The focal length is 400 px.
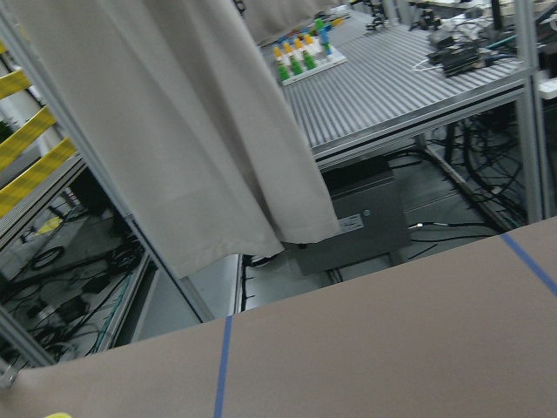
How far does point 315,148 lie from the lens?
1.097m

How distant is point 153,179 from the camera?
111.1 centimetres

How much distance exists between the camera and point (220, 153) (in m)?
1.018

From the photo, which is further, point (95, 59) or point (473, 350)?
point (95, 59)

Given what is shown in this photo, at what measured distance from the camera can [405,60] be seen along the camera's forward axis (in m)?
1.429

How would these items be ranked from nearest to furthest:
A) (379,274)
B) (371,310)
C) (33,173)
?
(371,310) < (379,274) < (33,173)

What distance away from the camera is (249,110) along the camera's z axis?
3.113ft

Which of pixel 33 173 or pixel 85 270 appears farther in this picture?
pixel 85 270

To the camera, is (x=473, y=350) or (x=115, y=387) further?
(x=115, y=387)

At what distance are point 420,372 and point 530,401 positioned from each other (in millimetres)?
98

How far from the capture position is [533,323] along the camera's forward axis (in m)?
0.412

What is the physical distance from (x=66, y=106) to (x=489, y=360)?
1058 mm

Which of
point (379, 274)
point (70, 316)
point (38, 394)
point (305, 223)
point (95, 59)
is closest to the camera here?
point (379, 274)

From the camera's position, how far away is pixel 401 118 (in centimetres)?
104.7

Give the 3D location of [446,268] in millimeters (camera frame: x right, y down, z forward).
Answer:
(215, 74, 518)

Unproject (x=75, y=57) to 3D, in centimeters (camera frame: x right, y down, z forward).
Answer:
(-47.3, -35.5, 93.8)

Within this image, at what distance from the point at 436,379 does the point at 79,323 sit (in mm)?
2131

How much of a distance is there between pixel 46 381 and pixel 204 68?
0.694 meters

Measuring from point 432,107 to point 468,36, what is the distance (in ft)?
1.581

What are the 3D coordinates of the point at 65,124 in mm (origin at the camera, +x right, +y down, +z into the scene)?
(-545, -219, 1034)

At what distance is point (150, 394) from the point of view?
0.531 m

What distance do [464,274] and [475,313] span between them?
0.063 meters

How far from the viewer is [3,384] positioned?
63.4cm
